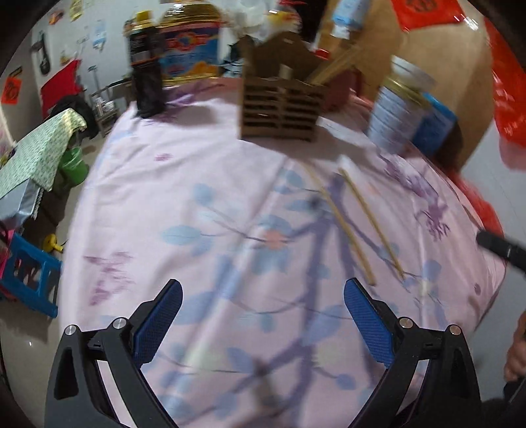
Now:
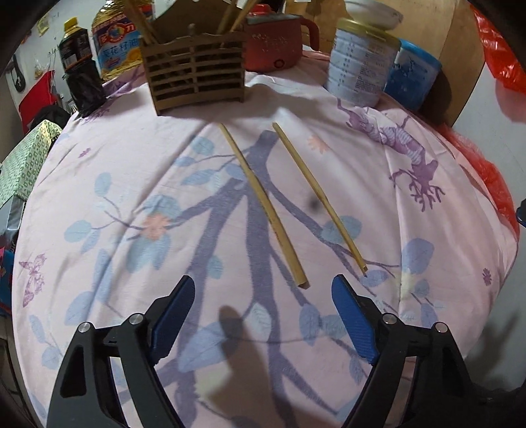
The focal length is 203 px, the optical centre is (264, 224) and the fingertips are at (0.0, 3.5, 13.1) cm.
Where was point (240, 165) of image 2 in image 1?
[326, 200]
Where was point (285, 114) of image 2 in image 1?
[347, 161]
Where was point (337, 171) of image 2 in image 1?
[384, 211]
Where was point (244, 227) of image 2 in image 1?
[335, 245]
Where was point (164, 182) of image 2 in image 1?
[273, 205]
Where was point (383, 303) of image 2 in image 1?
[414, 298]
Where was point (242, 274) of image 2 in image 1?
[339, 276]
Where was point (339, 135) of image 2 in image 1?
[381, 181]
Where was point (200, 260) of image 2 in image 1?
[313, 267]
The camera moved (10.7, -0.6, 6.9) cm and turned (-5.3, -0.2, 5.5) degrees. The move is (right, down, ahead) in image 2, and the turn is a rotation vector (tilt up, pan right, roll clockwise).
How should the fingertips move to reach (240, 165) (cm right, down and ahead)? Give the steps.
Same point in image 1: (326, 200)
Lens distortion: small
Corrected for the turn = (326, 200) rotated by (5.3, 0.2, -5.5) degrees = (324, 175)
Disparity in x = 324 - 240 = 84 px
Pixels from centre = 324 - 264 = 60 px
Depth = (focal length * move right - pixels from centre * move ahead) / disparity = (203 * 10.7 - 60 * 6.9) / 84 = (2172.1 - 414) / 84 = 1758.1 / 84 = 20.9 cm
Right of the camera ≈ -2.5 cm
Down from the camera ≈ -6.3 cm
Offset = (right, down, depth) - fingertips = (-2.5, -6.3, 20.9) - (0.0, 3.5, 13.1) = (-2.5, -9.8, 7.8) cm
If I closed now, would that point be between the fingertips? no
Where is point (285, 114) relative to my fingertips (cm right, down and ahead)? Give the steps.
Same point in image 1: (347, 161)
Lens distortion: too large to triangulate
Depth ≈ 24.6 cm
Right of the camera ≈ 2.9 cm
Down from the camera ≈ -14.9 cm
Offset = (right, down, depth) - fingertips = (2.9, -14.9, 24.6) - (0.0, 3.5, 13.1) = (2.9, -18.4, 11.5) cm
If I closed now, would that point be between the fingertips? no
